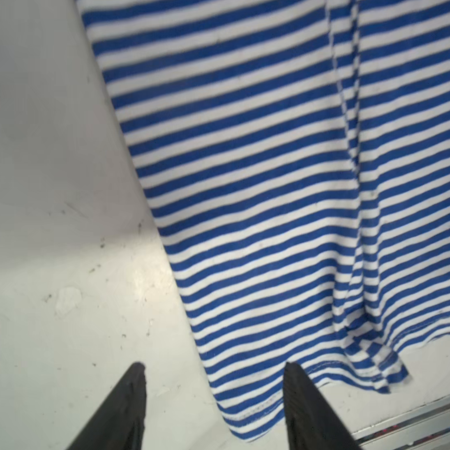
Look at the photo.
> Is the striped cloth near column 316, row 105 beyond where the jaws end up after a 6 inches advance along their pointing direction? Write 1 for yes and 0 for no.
0
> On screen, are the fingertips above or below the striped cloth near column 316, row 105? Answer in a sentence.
The fingertips appear below the striped cloth near column 316, row 105 in the photo.
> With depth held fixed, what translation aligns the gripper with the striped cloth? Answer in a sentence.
Lining the jaws up with the striped cloth requires a translation of 2.0 inches right and 2.9 inches up.
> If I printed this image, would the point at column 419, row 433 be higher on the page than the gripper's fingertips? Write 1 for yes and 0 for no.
0.
